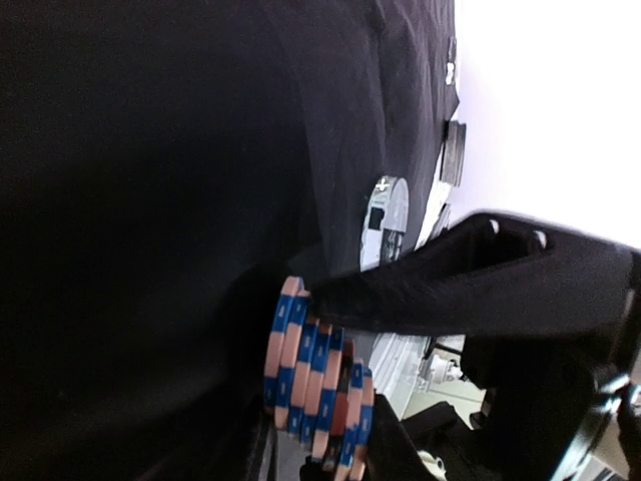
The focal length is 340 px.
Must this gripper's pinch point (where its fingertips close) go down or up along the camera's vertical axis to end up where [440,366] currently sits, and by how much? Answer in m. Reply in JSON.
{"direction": "down", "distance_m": 0.451}

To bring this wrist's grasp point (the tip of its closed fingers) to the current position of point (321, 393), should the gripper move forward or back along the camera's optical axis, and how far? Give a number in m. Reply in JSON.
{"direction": "back", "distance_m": 0.024}

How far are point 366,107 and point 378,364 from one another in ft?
0.72

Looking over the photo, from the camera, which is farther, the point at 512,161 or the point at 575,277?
the point at 512,161

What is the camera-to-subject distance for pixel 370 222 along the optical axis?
160mm

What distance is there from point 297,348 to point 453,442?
0.08 meters

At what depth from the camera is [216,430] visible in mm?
77

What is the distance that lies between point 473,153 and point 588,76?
0.31 m

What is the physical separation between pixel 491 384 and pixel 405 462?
0.242 ft

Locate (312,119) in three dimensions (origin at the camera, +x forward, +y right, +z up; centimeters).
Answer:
(9.4, -0.1, 3.3)

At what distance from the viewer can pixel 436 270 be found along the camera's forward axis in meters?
0.10

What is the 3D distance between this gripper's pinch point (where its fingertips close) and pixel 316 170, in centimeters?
7.2

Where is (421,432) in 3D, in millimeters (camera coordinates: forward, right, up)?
(116, 41, -78)

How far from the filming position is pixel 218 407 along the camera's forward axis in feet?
0.25

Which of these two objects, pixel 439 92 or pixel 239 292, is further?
pixel 439 92

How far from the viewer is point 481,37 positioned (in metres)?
0.55

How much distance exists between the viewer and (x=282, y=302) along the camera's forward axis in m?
0.08

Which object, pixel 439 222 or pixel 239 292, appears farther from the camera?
pixel 439 222

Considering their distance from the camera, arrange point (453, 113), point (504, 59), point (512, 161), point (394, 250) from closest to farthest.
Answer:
point (394, 250)
point (453, 113)
point (504, 59)
point (512, 161)

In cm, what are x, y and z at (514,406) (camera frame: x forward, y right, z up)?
(9.6, 6.9, -6.0)

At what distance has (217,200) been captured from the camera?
66 millimetres

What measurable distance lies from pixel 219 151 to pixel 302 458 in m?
0.15

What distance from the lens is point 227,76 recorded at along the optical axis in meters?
0.06

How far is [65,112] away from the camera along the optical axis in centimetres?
3.4

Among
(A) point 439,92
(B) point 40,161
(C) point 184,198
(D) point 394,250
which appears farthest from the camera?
(A) point 439,92

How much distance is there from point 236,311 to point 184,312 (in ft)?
0.06

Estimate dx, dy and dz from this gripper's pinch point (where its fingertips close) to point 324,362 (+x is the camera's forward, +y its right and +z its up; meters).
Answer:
(-0.022, 0.001, 0.024)
